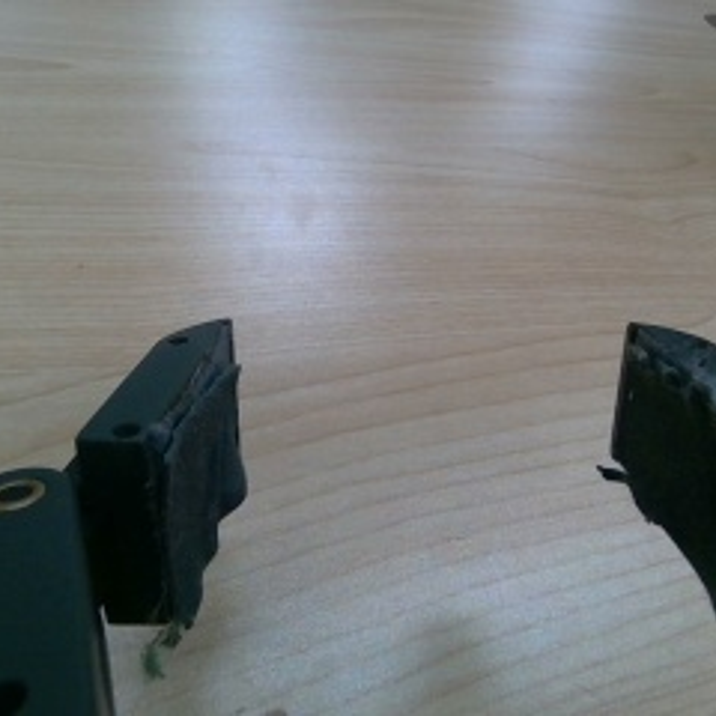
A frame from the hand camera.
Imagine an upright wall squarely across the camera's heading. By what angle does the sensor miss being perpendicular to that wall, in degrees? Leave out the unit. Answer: 44
